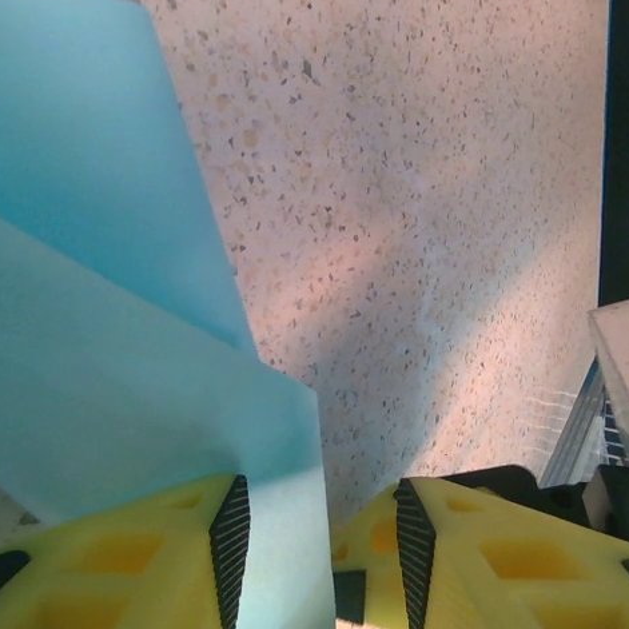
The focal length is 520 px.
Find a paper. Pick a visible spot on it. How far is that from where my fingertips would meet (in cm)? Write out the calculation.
Where the fingertips would meet: pixel (323, 500), depth: about 9.3 cm
Paper: pixel (86, 399), depth: about 8.1 cm
Forward = object depth - fingertip depth = 8.1 - 9.3 = -1.2 cm
Right of the fingertips: about -3.7 cm
Down from the fingertips: about -2.0 cm
Straight-line distance = sqrt(forward^2 + right^2 + down^2) = sqrt((-1.2)^2 + (-3.7)^2 + (-2.0)^2) = 4.4 cm
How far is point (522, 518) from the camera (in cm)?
7.3
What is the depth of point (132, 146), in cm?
9.0
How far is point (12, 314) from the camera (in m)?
0.073
